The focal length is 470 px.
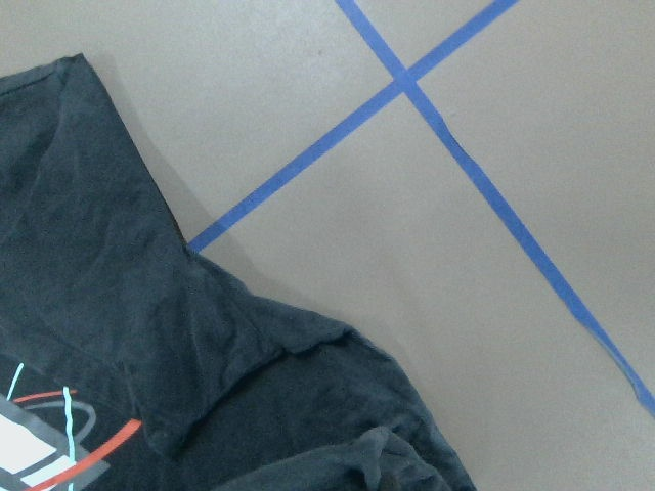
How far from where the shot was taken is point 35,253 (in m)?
0.336

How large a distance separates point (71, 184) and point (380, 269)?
8.90 inches

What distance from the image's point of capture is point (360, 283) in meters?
0.323

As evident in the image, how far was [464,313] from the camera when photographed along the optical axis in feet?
1.035

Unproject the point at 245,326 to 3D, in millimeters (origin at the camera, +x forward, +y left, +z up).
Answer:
(327, 58, -57)

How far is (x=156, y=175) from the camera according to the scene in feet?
1.116

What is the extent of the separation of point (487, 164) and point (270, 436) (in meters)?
0.236

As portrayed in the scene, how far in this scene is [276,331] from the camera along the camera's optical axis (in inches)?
12.79

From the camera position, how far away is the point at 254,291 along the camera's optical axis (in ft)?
1.082

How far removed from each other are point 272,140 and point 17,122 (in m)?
0.191

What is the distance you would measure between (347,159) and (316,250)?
0.217ft

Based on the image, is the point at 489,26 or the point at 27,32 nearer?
the point at 489,26

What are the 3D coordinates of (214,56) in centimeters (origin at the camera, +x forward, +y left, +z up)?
(33.6, 8.1, 13.3)

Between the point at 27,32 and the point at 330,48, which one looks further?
the point at 27,32

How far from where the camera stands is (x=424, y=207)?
31.9cm

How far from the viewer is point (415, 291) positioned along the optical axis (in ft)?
1.047

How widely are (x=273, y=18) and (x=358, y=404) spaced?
0.272 meters

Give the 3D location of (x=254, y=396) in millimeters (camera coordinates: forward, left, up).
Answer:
(327, 51, -105)

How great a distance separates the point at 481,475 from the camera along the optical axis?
31.5 centimetres

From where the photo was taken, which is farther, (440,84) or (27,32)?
(27,32)

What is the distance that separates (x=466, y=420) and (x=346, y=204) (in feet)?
0.545
